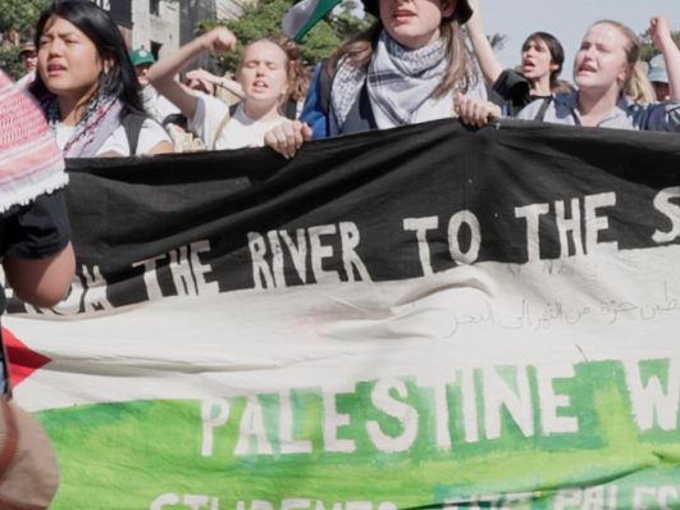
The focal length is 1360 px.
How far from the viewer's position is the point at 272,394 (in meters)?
3.86

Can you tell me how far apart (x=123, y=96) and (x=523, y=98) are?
1317 mm

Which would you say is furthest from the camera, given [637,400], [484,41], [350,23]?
[350,23]

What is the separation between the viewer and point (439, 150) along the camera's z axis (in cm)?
386

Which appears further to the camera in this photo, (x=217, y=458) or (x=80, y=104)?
(x=80, y=104)

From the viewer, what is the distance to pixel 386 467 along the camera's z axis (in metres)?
3.75

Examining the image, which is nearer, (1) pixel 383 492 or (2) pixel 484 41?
(1) pixel 383 492

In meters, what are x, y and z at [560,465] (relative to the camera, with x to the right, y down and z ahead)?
(0.60, 0.58, 3.69)

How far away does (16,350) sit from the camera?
13.3 ft

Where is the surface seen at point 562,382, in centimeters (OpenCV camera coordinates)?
(62, 35, 373)

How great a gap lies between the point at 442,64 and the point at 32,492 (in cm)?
241

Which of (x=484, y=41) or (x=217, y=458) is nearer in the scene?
(x=217, y=458)

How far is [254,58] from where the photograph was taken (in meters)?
5.93

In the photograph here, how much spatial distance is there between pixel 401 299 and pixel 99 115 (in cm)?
130

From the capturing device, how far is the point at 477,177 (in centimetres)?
384

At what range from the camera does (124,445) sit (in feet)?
12.9

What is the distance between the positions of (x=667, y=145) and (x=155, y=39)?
49.3 m

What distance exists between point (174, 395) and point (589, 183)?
4.35ft

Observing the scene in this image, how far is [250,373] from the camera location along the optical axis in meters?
3.88

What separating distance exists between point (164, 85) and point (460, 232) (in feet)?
6.72

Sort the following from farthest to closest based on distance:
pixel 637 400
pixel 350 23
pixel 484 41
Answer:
1. pixel 350 23
2. pixel 484 41
3. pixel 637 400

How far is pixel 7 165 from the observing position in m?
2.18

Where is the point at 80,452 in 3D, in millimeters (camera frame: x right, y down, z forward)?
(-737, 565, 3967)
